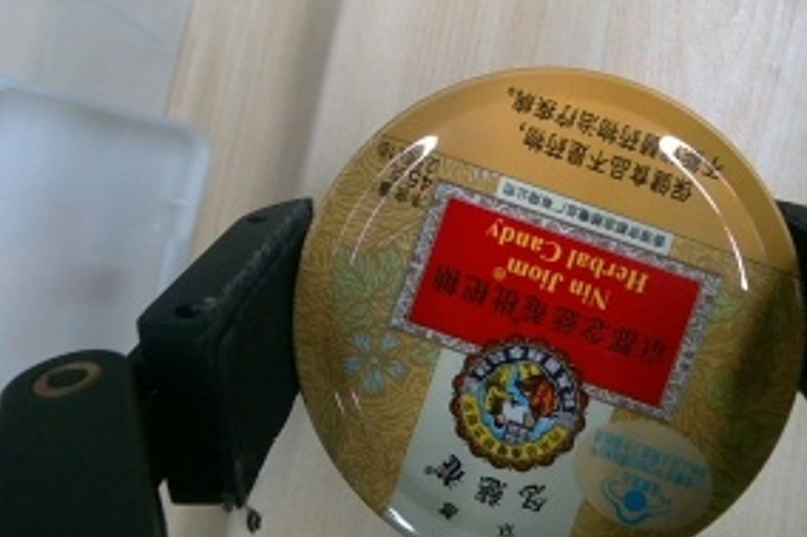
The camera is 19 centimeters above the work surface.
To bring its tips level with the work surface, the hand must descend 7 centimeters.
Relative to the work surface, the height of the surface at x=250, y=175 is 0 centimeters.
